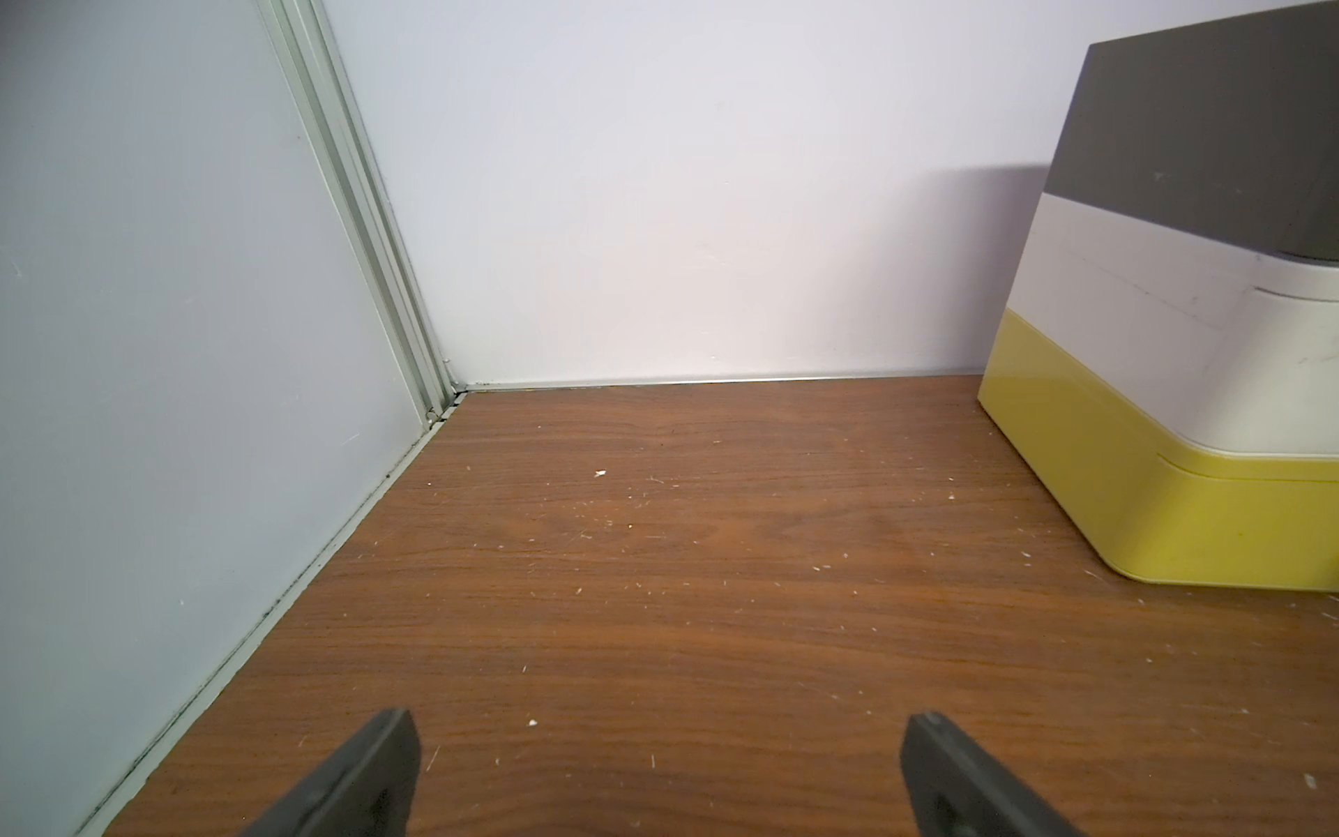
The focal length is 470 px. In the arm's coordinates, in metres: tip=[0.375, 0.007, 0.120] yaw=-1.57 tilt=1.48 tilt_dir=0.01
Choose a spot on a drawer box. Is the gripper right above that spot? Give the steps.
Drawer box: pixel (1130, 311)
Spot straight below the gripper: below the picture
Gap right in the picture ≈ 0.232 m
Gap up in the picture ≈ 0.184 m
Picture right, in the arm's axes = (cos(yaw), sin(yaw)) = (cos(-1.57), sin(-1.57)) = (0.001, -1.000)
Picture up, in the arm's axes = (-sin(yaw), cos(yaw)) = (1.000, 0.001)
Move = gap right · picture right + gap up · picture up = 0.232 · (0.001, -1.000) + 0.184 · (1.000, 0.001) = (0.184, -0.232) m
New position = tip + move = (0.375, 0.007) + (0.184, -0.232) = (0.559, -0.225) m
Distance to move = √(0.184² + (-0.232)²) = 0.296 m
Lined up (within 0.02 m)? 0.296 ≥ 0.02, so no
